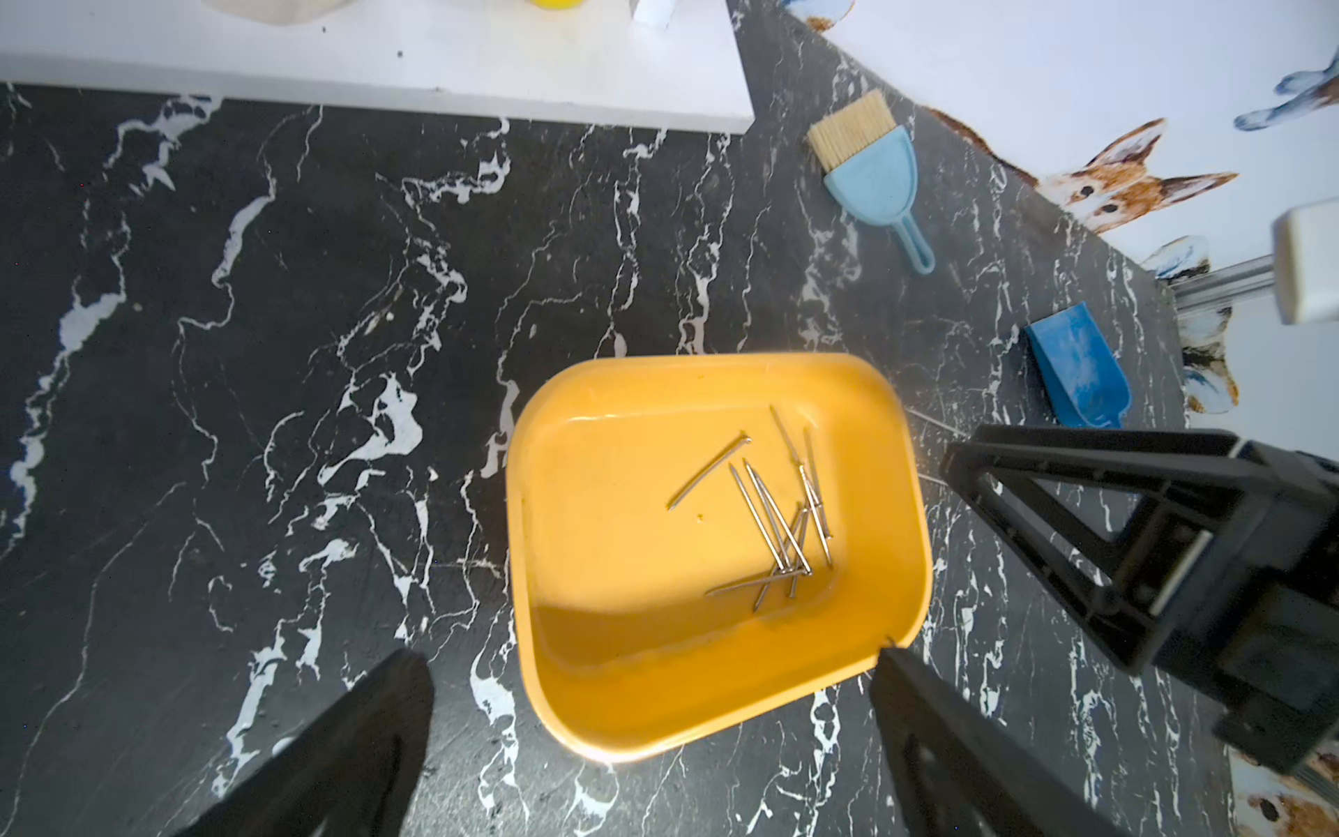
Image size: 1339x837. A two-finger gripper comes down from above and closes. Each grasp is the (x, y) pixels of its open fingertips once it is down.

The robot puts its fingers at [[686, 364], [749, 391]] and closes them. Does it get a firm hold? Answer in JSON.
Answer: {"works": false, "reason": "too_narrow"}

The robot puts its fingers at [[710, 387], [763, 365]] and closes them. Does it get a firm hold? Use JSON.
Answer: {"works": false, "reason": "too_narrow"}

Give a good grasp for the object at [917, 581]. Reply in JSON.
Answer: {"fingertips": [[709, 340], [728, 416]]}

